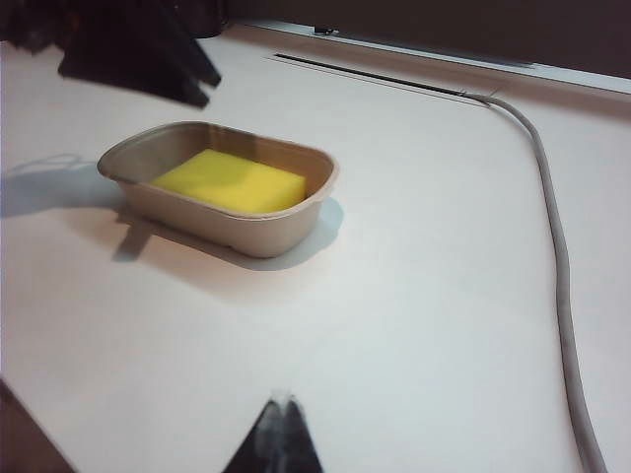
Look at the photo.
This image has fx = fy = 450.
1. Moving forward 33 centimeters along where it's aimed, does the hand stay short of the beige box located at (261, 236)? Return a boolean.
False
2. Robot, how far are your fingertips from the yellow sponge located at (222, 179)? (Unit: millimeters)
Roughly 287 millimeters
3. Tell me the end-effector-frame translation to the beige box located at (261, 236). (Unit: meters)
Left by 0.035 meters, down by 0.077 meters, forward by 0.195 meters
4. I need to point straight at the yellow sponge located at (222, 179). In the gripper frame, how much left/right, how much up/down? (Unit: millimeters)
Left by 76 millimeters, down by 69 millimeters
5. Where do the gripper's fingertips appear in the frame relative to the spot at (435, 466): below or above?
Above
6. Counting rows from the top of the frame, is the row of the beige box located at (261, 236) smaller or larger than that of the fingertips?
Smaller
